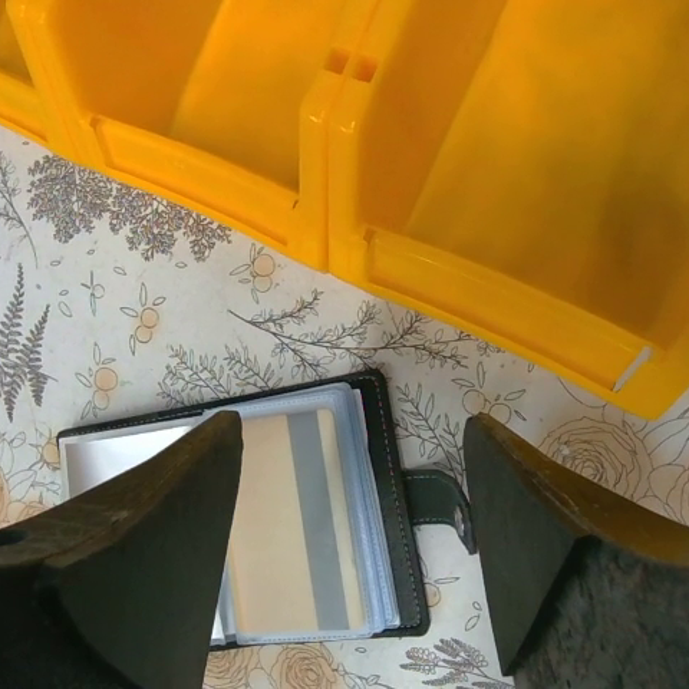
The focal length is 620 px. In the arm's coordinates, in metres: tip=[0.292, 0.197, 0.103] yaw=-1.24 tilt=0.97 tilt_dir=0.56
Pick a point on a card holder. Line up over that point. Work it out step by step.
Card holder: at (422, 498)
Spot straight below the gripper: (433, 412)
Gap right in the image ≈ -0.004 m
Gap up in the image ≈ -0.034 m
Image right, in the arm's axes = (cos(yaw), sin(yaw)) = (cos(-1.24), sin(-1.24)) = (0.325, -0.946)
Image up, in the arm's axes = (-sin(yaw), cos(yaw)) = (0.946, 0.325)
Move = gap right × image right + gap up × image up = -0.004 × (0.325, -0.946) + (-0.034) × (0.946, 0.325) = (-0.033, -0.007) m
New position = tip + move = (0.292, 0.197) + (-0.033, -0.007) = (0.259, 0.190) m
Distance to move = √((-0.033)² + (-0.007)²) = 0.034 m
Lined up already (within 0.02 m)? 0.034 ≥ 0.02, so no
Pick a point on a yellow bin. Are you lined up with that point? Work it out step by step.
Yellow bin: at (544, 164)
Spot straight below the gripper: (433, 412)
Gap right in the image ≈ 0.044 m
Gap up in the image ≈ 0.093 m
Image right, in the arm's axes = (cos(yaw), sin(yaw)) = (cos(-1.24), sin(-1.24)) = (0.325, -0.946)
Image up, in the arm's axes = (-sin(yaw), cos(yaw)) = (0.946, 0.325)
Move = gap right × image right + gap up × image up = 0.044 × (0.325, -0.946) + 0.093 × (0.946, 0.325) = (0.102, -0.011) m
New position = tip + move = (0.292, 0.197) + (0.102, -0.011) = (0.394, 0.186) m
Distance to move = √(0.102² + (-0.011)²) = 0.103 m
Lined up (within 0.02 m)? 0.103 ≥ 0.02, so no
